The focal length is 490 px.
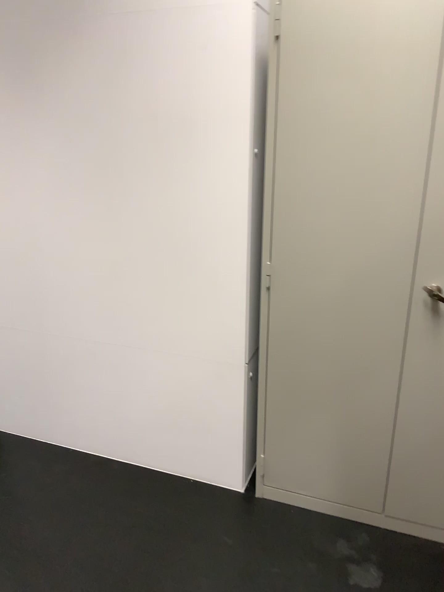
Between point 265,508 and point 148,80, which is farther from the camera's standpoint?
point 265,508

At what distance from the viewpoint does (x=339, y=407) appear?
1.79m

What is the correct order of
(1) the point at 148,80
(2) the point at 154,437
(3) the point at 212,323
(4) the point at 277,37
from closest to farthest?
(4) the point at 277,37 → (1) the point at 148,80 → (3) the point at 212,323 → (2) the point at 154,437

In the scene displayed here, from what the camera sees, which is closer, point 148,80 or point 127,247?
point 148,80

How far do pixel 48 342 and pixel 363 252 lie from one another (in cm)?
143

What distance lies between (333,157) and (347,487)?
4.06ft

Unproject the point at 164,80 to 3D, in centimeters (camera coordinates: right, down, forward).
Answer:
(-20, -72, 168)

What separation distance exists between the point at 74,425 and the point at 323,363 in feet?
4.09

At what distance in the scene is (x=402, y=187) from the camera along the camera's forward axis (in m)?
1.50

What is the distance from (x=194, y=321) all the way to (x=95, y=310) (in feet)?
1.49

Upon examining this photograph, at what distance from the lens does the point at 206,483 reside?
2105 mm

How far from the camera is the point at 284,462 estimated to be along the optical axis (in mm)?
1941

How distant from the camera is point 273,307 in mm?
1773

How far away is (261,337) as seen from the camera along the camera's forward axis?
5.97ft

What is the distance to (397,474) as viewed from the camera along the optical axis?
1792 mm

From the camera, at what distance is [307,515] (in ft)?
6.28

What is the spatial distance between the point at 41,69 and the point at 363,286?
142cm

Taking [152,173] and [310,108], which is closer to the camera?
[310,108]

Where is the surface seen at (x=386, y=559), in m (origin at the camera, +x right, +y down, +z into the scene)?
(0.58, 0.95, 1.71)

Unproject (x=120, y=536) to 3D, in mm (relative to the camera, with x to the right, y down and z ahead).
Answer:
(-373, 914, 1812)

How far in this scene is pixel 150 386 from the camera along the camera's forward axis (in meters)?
2.09

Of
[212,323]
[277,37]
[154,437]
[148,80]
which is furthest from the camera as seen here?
[154,437]

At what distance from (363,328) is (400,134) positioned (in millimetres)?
639
